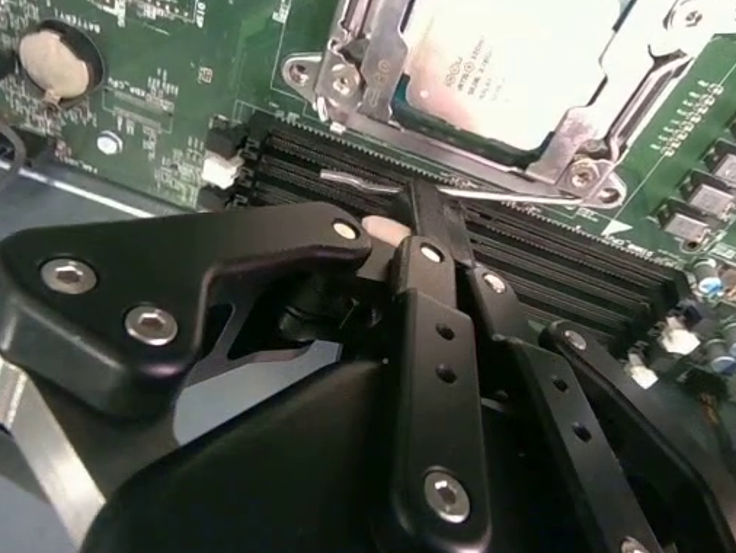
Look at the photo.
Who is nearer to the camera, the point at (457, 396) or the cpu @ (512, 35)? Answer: The point at (457, 396) is in front.
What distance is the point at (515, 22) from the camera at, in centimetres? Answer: Its depth is about 12.9 cm.
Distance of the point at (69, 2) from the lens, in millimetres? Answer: 154 mm.
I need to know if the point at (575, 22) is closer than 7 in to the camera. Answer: yes
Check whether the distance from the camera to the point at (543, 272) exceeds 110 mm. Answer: yes
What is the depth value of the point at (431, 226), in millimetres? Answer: 139 mm from the camera.
